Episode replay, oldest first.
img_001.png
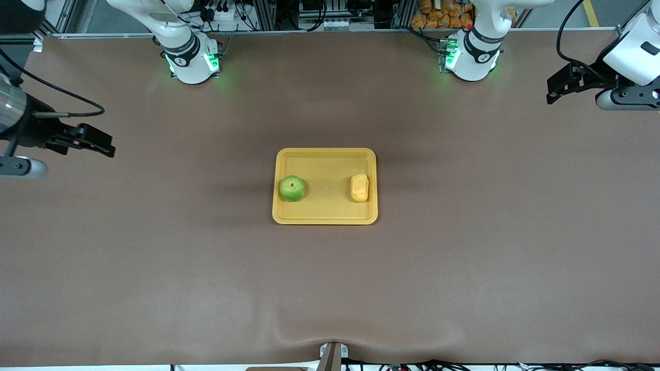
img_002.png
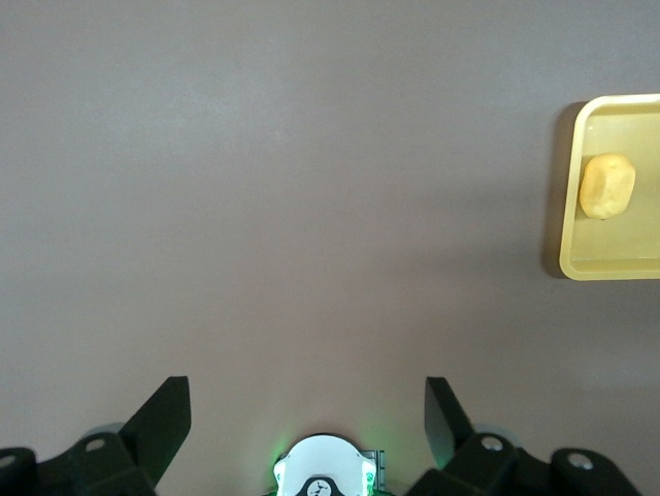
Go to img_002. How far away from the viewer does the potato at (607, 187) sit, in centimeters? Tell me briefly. 54.4 cm.
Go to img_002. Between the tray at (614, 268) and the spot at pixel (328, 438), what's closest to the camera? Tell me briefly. Pretty sure it's the tray at (614, 268).
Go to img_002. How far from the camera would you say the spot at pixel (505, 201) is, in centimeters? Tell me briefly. 59.4 cm from the camera.
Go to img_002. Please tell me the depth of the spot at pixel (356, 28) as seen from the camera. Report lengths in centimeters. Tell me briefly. That's 54.5 cm.
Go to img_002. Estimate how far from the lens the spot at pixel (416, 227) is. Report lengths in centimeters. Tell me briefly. About 61.0 cm.
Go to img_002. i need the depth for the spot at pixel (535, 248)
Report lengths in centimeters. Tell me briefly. It's about 60.9 cm away.
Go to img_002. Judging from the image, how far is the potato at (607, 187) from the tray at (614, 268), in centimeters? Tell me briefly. About 13.4 cm.
